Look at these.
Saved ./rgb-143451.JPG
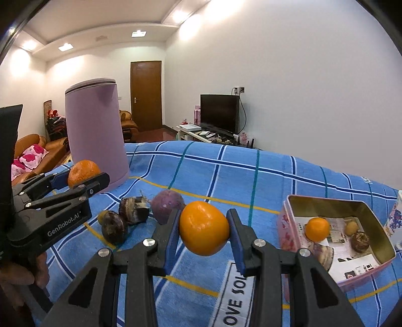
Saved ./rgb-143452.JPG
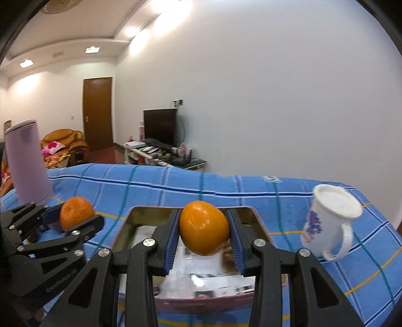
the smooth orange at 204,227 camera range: 93 millimetres.
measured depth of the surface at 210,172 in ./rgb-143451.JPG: 302 millimetres.
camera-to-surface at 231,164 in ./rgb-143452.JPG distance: 1424 millimetres.
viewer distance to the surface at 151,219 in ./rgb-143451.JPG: 217 millimetres.
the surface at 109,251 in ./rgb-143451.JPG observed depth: 63 millimetres.
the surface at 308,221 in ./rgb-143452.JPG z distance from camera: 199 millimetres.
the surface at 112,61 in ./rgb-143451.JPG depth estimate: 2787 millimetres.
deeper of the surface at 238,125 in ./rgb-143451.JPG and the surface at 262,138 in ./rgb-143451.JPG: The surface at 238,125 in ./rgb-143451.JPG.
